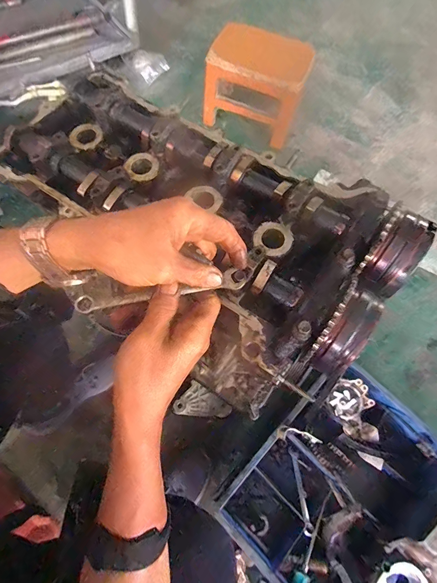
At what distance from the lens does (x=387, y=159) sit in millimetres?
1165

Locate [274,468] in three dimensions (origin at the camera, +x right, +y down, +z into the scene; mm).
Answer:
(124, 392, 708)

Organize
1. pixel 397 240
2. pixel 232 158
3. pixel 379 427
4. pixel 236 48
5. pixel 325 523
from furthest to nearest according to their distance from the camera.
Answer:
pixel 236 48 > pixel 379 427 > pixel 325 523 > pixel 232 158 > pixel 397 240

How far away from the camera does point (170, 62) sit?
1.295m

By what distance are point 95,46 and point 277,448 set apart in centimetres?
135.3

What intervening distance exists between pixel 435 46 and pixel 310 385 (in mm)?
1704

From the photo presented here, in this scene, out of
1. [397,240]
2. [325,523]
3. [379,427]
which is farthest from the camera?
[379,427]

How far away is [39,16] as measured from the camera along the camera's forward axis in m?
1.166

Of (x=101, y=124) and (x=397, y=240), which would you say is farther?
(x=101, y=124)

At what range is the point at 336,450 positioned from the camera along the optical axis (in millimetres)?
685

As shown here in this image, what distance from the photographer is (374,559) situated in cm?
57.7

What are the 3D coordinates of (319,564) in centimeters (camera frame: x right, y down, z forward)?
(19.4, 52.3, 61.3)

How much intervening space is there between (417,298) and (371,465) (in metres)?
0.518

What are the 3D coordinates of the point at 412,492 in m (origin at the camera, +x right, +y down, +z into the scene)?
(0.375, 0.388, 0.617)

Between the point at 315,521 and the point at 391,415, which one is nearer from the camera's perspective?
the point at 315,521

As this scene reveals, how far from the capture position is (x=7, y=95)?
1019 mm

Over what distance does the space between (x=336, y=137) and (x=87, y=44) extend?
0.917m

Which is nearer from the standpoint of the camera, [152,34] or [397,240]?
[397,240]

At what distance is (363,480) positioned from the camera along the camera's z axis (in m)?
0.647

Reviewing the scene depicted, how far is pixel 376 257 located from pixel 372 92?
1369mm

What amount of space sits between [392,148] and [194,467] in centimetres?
124.7

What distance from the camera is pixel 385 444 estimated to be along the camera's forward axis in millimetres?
691

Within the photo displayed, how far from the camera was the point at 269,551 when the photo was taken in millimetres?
631
